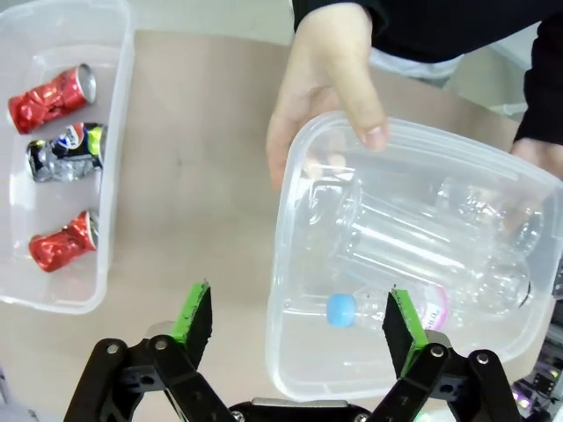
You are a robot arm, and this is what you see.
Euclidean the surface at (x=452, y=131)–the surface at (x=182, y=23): 102.1 cm
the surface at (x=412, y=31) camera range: 36.3 cm
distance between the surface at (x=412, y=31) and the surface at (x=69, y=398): 75.7 cm
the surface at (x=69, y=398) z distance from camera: 36.9 cm
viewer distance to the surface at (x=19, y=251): 33.7 cm
